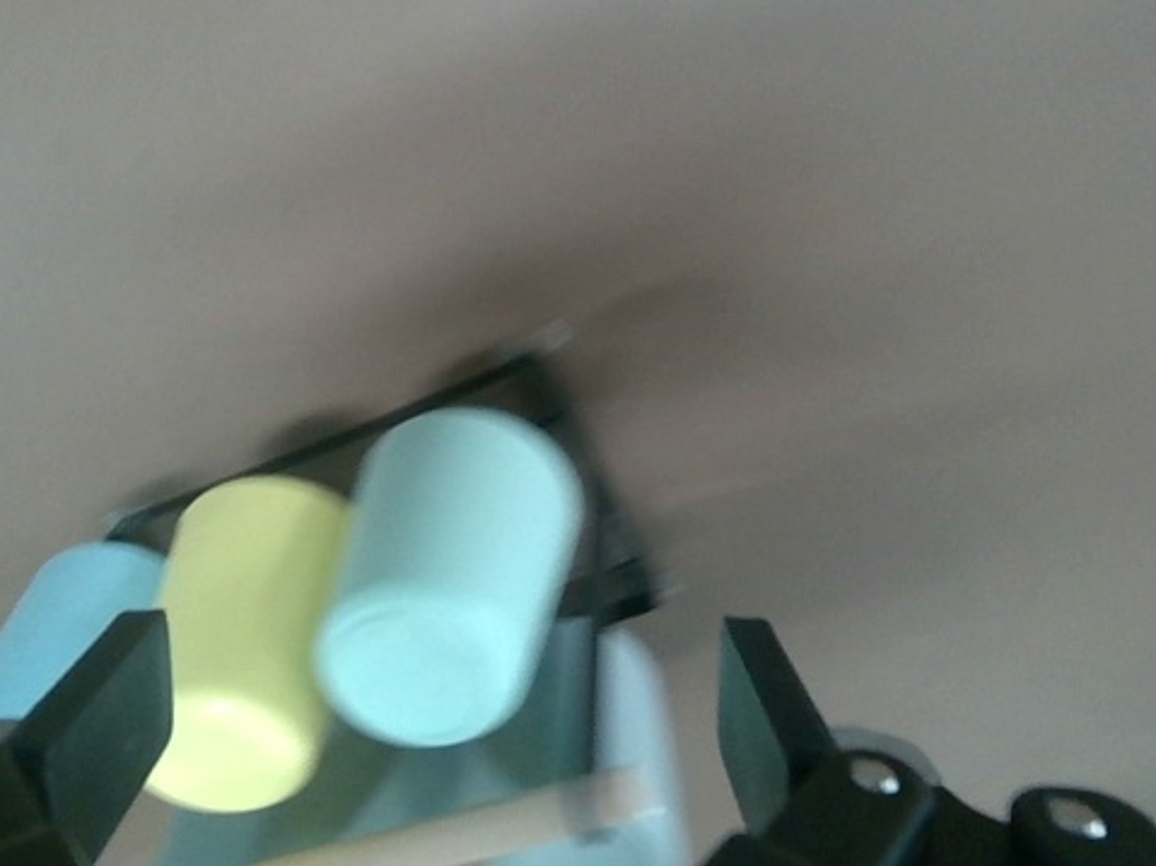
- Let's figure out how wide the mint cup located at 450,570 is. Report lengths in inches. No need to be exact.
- 3 inches
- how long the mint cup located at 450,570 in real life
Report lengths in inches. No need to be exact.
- 4 inches
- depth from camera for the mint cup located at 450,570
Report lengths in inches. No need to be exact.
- 10 inches
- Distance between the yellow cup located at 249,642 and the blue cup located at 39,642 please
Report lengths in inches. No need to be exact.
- 4 inches
